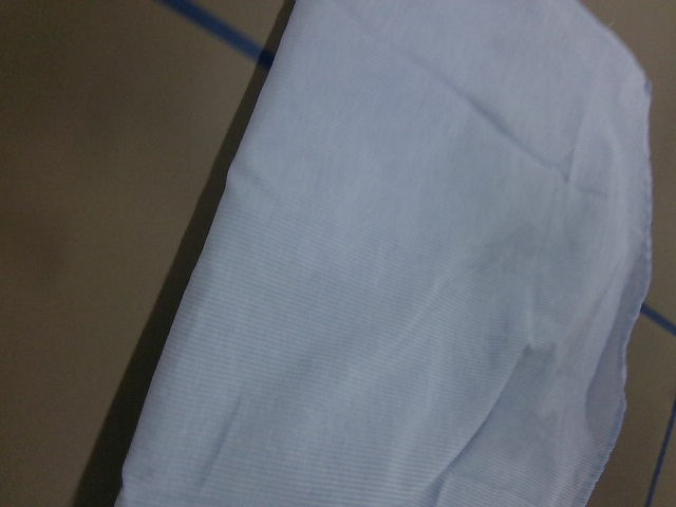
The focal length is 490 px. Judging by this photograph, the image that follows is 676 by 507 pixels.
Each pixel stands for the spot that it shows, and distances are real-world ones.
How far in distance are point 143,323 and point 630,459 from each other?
1.500ft

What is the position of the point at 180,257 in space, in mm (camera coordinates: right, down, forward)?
(-79, 0, 245)

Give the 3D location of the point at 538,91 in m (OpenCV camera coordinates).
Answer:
(0.145, -0.120, 0.356)

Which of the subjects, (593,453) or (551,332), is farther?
(593,453)

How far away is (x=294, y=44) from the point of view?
263 millimetres

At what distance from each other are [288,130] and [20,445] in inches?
7.70

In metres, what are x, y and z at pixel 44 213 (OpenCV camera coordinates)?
(-0.130, -0.019, 0.217)

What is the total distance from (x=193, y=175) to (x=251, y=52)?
72mm

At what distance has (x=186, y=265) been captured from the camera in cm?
24.6

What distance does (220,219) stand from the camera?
24.7 centimetres

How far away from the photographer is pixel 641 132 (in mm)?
429

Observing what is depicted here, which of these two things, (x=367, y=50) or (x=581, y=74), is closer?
(x=367, y=50)

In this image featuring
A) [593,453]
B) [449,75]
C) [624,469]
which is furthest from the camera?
[624,469]

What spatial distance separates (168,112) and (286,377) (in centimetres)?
14.6

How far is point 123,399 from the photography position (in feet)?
0.777

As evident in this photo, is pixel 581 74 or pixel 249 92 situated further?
pixel 581 74

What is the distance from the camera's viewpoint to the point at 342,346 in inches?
10.74

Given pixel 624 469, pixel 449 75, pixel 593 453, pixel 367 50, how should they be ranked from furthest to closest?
pixel 624 469
pixel 593 453
pixel 449 75
pixel 367 50

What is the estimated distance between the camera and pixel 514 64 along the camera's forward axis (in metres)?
0.343

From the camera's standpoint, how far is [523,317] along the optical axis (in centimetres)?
35.5

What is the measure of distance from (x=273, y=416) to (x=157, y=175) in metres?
0.134

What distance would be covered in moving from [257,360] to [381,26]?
20.1 cm

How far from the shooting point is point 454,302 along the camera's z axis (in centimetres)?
32.2
